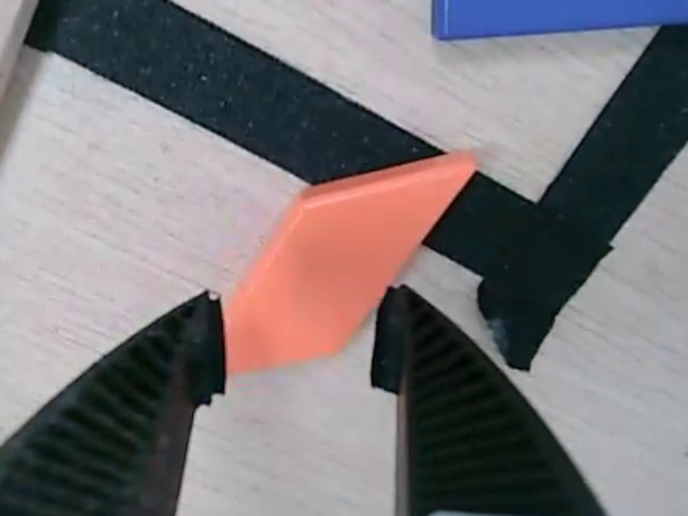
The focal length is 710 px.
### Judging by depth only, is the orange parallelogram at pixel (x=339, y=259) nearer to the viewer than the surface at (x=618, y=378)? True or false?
true

